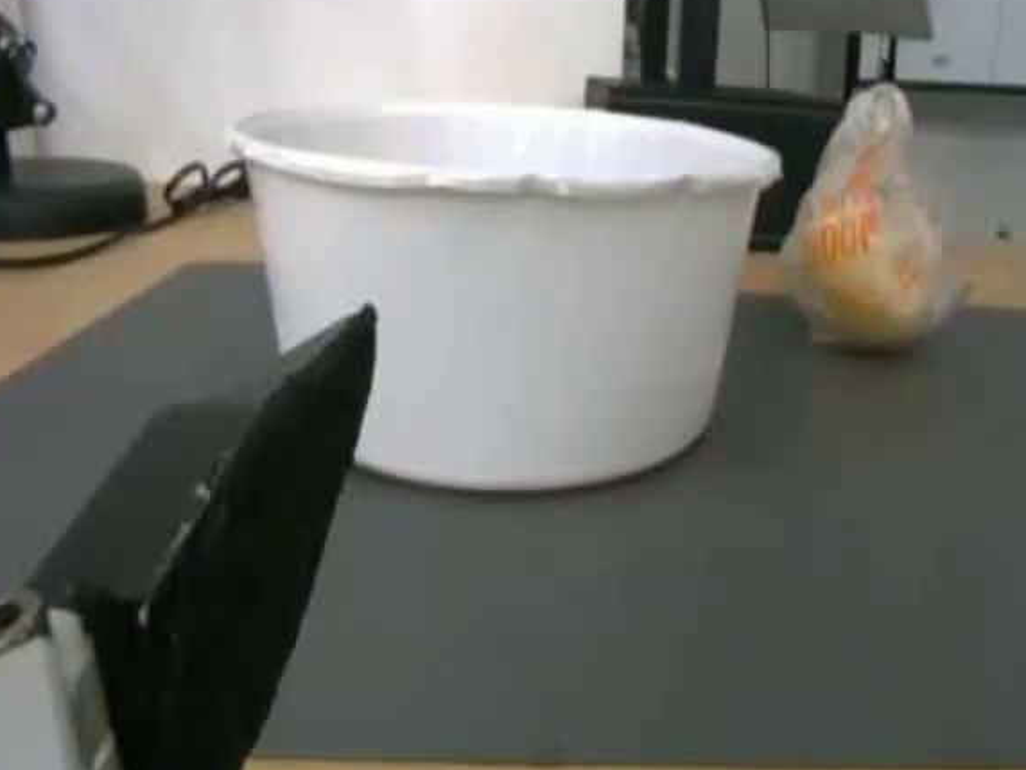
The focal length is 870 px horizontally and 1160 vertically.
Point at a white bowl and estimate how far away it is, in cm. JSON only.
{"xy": [547, 255], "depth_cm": 28.3}
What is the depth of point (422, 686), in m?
0.232
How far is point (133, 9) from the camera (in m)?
0.784
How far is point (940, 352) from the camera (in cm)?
50.0
